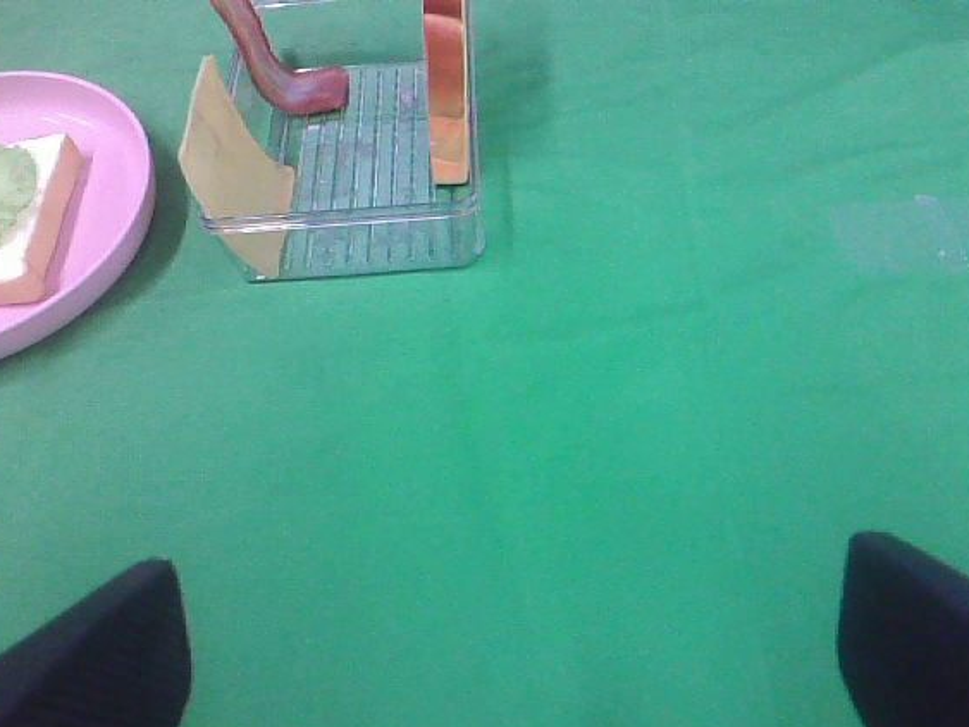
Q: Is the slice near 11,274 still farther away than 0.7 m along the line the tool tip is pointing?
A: No.
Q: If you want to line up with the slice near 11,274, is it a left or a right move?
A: Left.
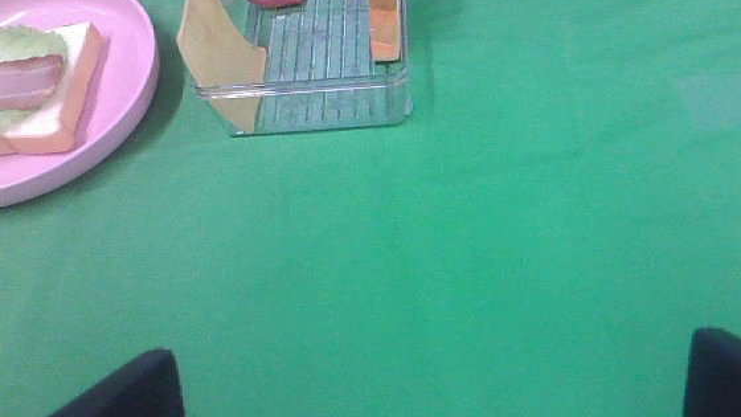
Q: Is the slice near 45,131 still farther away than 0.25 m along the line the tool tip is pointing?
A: Yes.
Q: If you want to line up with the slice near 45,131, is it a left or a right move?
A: Left.
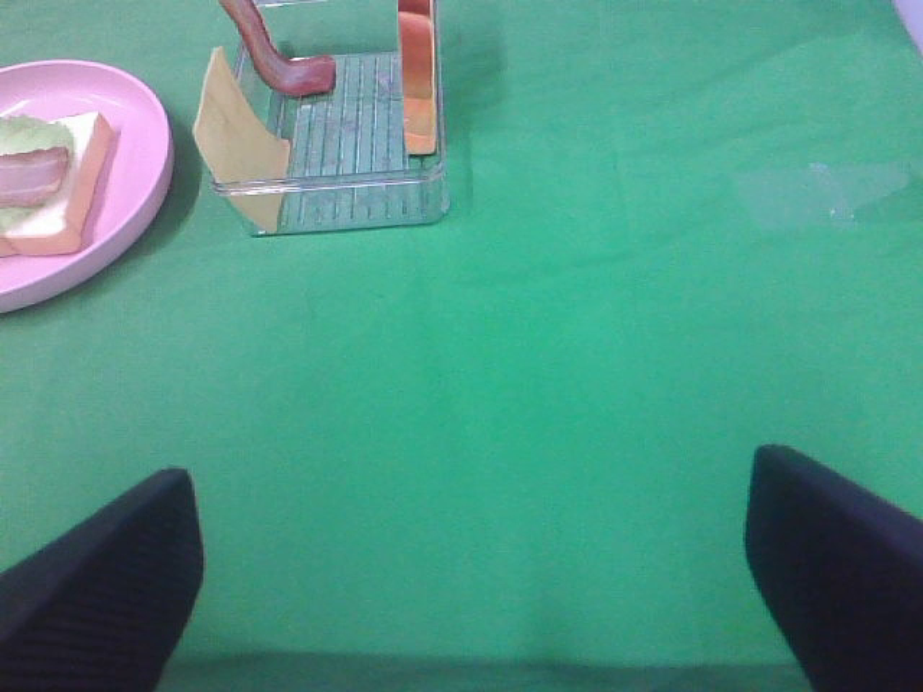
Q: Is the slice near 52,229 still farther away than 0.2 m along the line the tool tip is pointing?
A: Yes.
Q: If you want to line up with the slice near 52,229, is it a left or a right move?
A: Left.
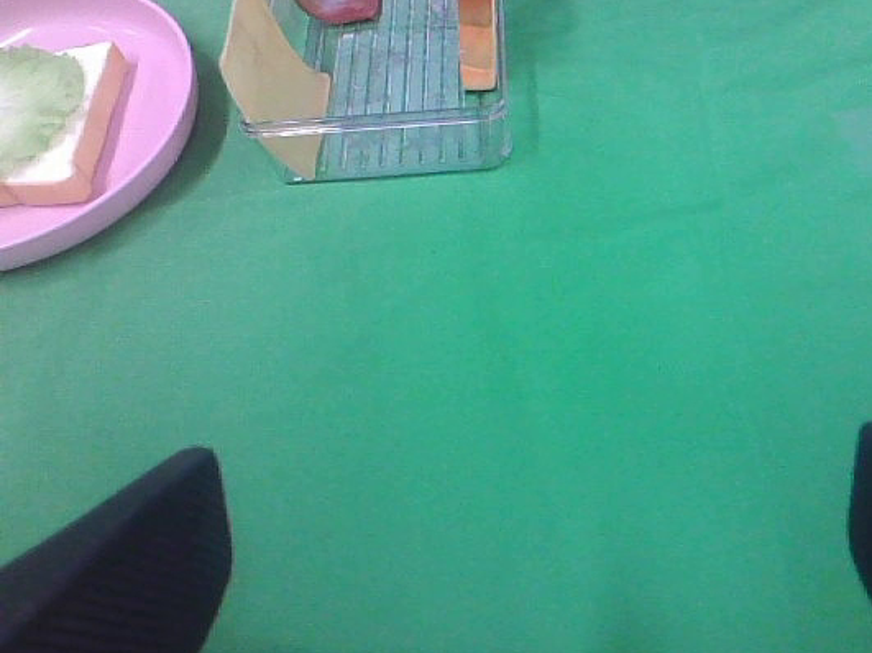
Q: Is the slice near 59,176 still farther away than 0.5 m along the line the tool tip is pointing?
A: No.
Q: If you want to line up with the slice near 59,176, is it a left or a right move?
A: Left.
